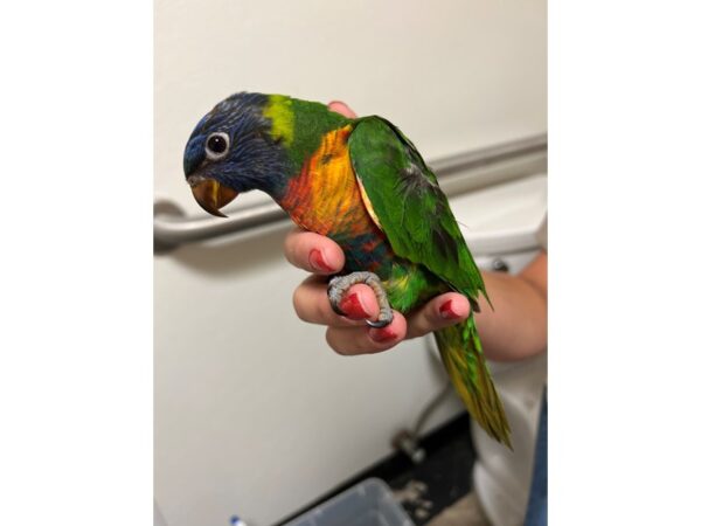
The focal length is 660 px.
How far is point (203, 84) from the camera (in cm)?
44.6
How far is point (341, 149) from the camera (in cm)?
31.0
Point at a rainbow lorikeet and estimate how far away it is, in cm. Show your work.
Position in the image: (352, 212)
Endpoints: (226, 99), (509, 443)
Size in the image = √((509 - 226)² + (443 - 99)²) = 445 px
Real size ≈ 21.0 cm
Distance = focal length · real size / size in the image = 660 · 21.0 / 445 = 31.1 cm
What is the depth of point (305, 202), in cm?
31.0
